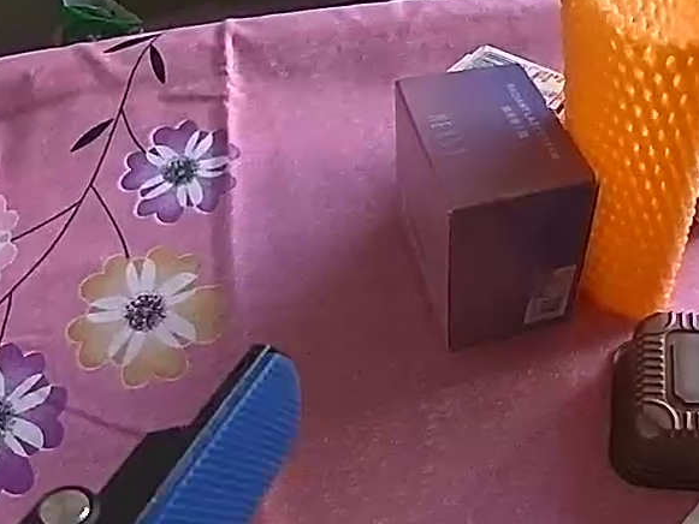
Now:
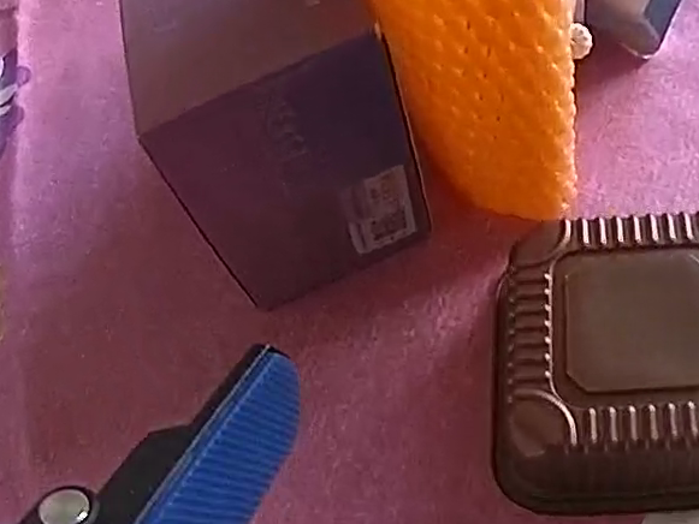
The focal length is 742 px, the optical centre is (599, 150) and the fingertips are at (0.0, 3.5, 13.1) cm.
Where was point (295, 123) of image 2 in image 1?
[523, 228]
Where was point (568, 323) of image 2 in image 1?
[675, 365]
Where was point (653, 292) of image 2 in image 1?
out of view
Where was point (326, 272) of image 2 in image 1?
[500, 331]
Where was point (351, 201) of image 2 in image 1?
[539, 284]
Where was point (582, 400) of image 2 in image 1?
[682, 406]
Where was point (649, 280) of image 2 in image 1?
out of view
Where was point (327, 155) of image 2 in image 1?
[539, 251]
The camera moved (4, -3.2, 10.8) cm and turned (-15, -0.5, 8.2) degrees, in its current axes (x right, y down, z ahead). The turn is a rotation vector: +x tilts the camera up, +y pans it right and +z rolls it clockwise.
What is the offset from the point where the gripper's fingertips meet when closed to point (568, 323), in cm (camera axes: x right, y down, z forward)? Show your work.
Same point in image 1: (675, 365)
Lens distortion: small
With the camera's turn undone = (675, 365) rotated by (15, 0.5, -8.2) degrees = (694, 153)
Disparity in y = 153 − 323 = -170 px
Pixels from centre = 153 − 150 = 3 px
Depth = (focal length × move down − pixels from centre × move ahead) / disparity = (742 × (-3.2) − 3 × 10.8) / (-170) = (-2374.4 − 32.4) / (-170) = -2406.8 / (-170) = 14.2 cm
Right of the camera = (x − centre x) × depth / focal length = (568 − 599) × 14.2 / 742 = -0.6 cm
Down from the camera = (y − centre y) × depth / focal length = (323 − 150) × 14.2 / 742 = 3.3 cm
Offset = (right, down, depth) − fingertips = (-0.6, 3.3, 14.2) − (0.0, 3.5, 13.1) = (-0.6, -0.2, 1.1) cm
Is that point where the fingertips would close? maybe
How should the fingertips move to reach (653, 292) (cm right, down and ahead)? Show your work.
Same point in image 1: out of view, so can't triangulate
Depth ≈ 15.3 cm
Right of the camera = (x − centre x) × depth / focal length = (653 − 599) × 15.3 / 742 = 1.1 cm
Down from the camera = (y − centre y) × depth / focal length = (292 − 150) × 15.3 / 742 = 2.9 cm
Offset = (right, down, depth) − fingertips = (1.1, 2.9, 15.3) − (0.0, 3.5, 13.1) = (1.1, -0.6, 2.2) cm
Is that point where the fingertips would close? no
